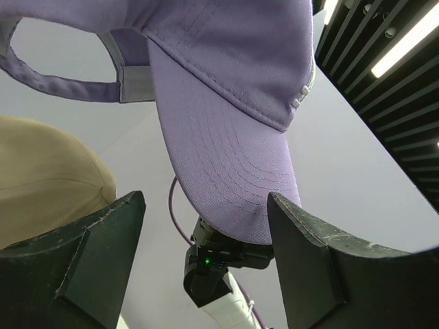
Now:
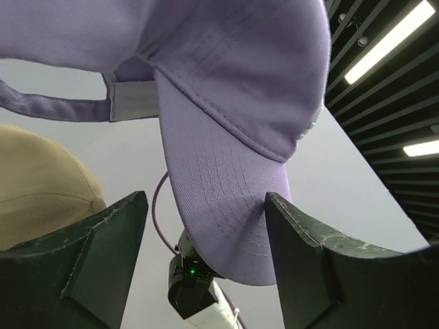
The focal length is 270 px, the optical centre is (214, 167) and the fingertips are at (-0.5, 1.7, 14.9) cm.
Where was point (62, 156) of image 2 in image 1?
[76, 146]
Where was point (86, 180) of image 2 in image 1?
[97, 168]
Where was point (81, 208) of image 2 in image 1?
[91, 193]
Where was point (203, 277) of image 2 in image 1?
[217, 265]
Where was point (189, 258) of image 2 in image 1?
[204, 247]
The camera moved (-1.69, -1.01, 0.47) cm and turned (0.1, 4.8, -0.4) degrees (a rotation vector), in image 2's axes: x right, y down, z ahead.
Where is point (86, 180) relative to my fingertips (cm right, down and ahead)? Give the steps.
In image 1: (97, 168)
Lens distortion: small
Without the rotation = (97, 168) rotated by (-0.1, -4.8, 0.4) degrees = (69, 168)
Disparity in x = 69 - 86 = -17 px
Pixels from centre = 69 - 214 = -145 px
Depth = (focal length * move right - pixels from centre * move ahead) / disparity = (270 * (-1.69) - (-145) * 0.47) / (-17) = (-456.3 - (-68.15)) / (-17) = -388.15 / (-17) = 22.8 cm
Right of the camera = (x - centre x) * depth / focal length = (86 - 214) * 22.8 / 270 = -10.8 cm
Down from the camera = (y - centre y) * depth / focal length = (180 - 167) * 22.8 / 270 = 1.1 cm
From the fingertips = (right, down, depth) - fingertips = (-10.8, 1.1, 22.8) - (-0.5, 1.7, 14.9) = (-10.3, -0.6, 7.9) cm
Would the fingertips close on that exact spot? no
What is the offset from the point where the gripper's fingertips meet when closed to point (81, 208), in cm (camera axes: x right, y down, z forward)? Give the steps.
In image 1: (91, 193)
Lens distortion: small
Without the rotation = (91, 193) rotated by (-0.1, -4.8, 0.4) degrees = (62, 194)
Disparity in x = 62 - 81 = -19 px
Pixels from centre = 62 - 214 = -152 px
Depth = (focal length * move right - pixels from centre * move ahead) / disparity = (270 * (-1.69) - (-152) * 0.47) / (-19) = (-456.3 - (-71.44)) / (-19) = -384.86 / (-19) = 20.3 cm
Right of the camera = (x - centre x) * depth / focal length = (81 - 214) * 20.3 / 270 = -10.0 cm
Down from the camera = (y - centre y) * depth / focal length = (208 - 167) * 20.3 / 270 = 3.1 cm
From the fingertips = (right, down, depth) - fingertips = (-10.0, 3.1, 20.3) - (-0.5, 1.7, 14.9) = (-9.5, 1.4, 5.4) cm
Would the fingertips close on that exact spot? no
